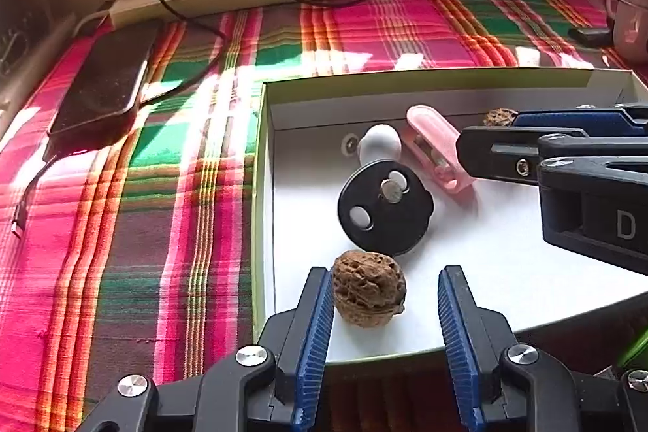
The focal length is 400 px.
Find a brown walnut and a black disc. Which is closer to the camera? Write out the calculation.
Brown walnut: at (368, 287), depth ≈ 14.0 cm
Black disc: at (385, 206), depth ≈ 17.0 cm
Depths: 14.0 < 17.0
Answer: brown walnut
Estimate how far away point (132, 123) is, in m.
0.231
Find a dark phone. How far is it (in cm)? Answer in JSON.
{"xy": [107, 78], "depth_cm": 24.7}
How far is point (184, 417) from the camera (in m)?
0.063
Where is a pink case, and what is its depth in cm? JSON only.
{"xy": [437, 150], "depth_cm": 19.1}
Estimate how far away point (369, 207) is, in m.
0.168
